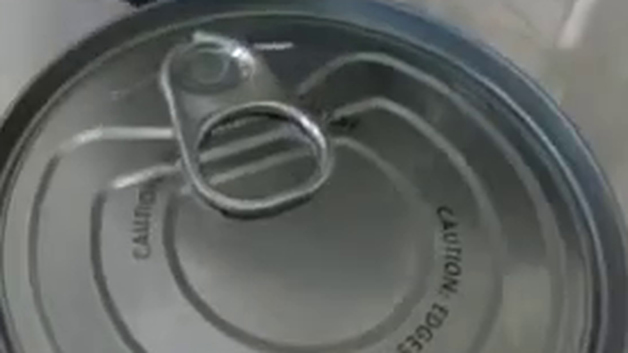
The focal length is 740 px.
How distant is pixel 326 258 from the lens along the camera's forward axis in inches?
3.77

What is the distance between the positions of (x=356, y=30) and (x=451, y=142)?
0.82 inches

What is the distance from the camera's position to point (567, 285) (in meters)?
0.094

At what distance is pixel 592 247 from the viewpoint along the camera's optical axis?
0.096m

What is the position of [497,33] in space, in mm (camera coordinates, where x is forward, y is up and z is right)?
(169, 30, 39)

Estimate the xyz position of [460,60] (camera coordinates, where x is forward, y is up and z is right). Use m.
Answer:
(0.106, 0.015, 0.019)

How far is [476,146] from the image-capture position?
0.339 feet

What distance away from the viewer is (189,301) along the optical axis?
90mm

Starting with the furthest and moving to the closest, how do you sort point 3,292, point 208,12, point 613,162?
point 613,162 → point 208,12 → point 3,292

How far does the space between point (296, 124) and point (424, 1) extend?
0.259 feet

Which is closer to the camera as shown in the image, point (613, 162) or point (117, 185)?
point (117, 185)

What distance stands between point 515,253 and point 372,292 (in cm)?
1.9

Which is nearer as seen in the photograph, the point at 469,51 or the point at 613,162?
the point at 469,51

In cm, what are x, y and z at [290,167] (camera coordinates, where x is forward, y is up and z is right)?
(10.1, 0.1, -0.4)

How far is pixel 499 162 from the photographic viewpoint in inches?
4.02

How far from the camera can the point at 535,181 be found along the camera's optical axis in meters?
0.101

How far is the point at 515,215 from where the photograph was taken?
9.9 cm

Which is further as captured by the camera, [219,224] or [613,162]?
[613,162]

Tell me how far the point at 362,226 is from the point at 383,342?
0.016 metres

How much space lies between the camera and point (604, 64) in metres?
0.169

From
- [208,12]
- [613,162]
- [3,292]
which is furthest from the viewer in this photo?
[613,162]

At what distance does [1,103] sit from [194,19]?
5.6 cm
